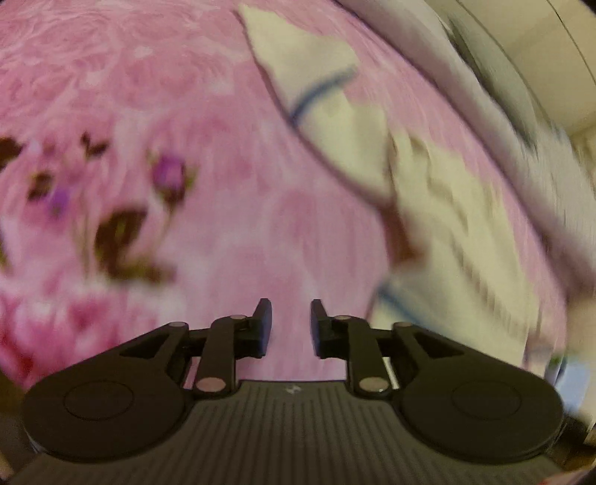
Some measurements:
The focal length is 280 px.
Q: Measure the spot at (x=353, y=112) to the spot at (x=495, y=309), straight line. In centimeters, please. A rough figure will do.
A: That's roughly 38 centimetres.
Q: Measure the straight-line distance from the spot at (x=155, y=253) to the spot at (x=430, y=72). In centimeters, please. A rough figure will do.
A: Looks like 73 centimetres.
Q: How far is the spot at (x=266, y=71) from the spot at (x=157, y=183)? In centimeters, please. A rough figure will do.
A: Approximately 21 centimetres.
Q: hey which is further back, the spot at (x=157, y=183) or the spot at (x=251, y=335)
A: Farther: the spot at (x=157, y=183)
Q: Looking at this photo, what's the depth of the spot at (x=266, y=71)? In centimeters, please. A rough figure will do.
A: Around 29 centimetres.
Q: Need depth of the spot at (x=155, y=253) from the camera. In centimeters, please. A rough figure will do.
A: Approximately 17 centimetres.
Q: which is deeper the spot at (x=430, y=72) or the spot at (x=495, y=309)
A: The more distant is the spot at (x=430, y=72).
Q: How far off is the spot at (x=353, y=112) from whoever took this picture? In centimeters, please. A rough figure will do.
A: Estimated at 34 centimetres.
